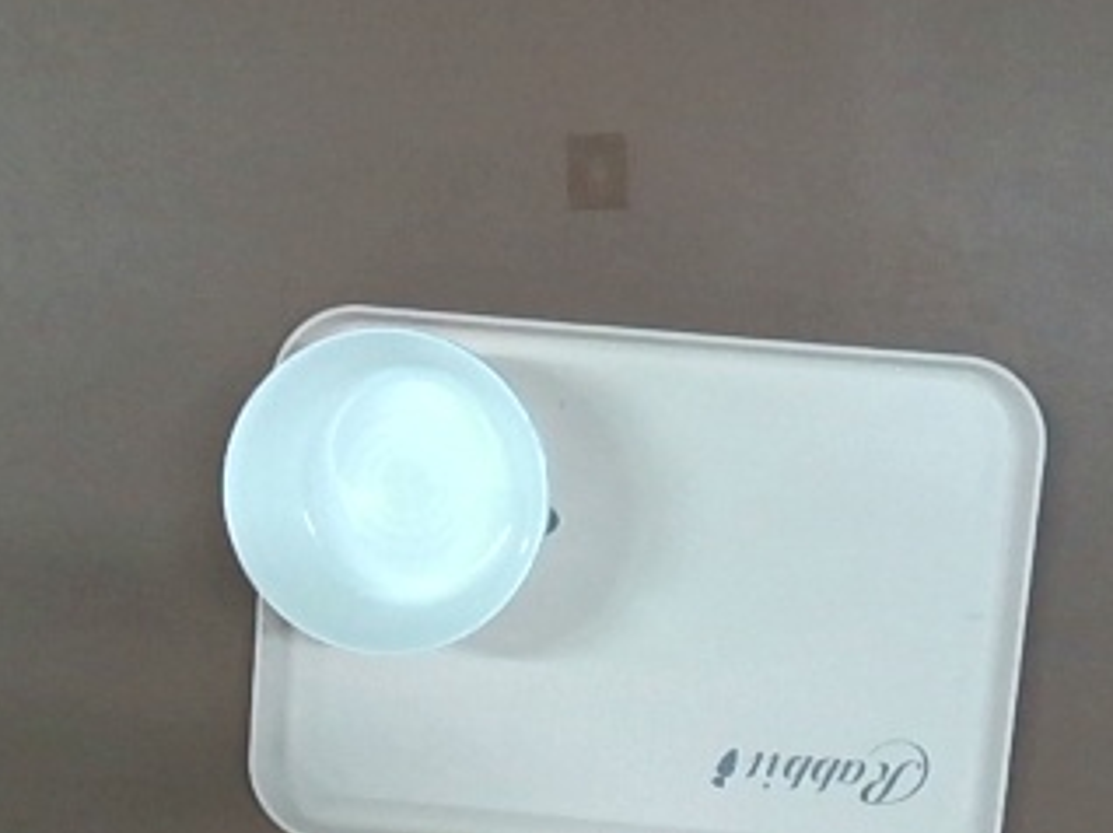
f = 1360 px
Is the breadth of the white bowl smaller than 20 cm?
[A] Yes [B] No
[A] Yes
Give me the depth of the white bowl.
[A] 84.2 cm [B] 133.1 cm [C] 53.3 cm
[C] 53.3 cm
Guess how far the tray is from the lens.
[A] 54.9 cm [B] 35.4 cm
[A] 54.9 cm
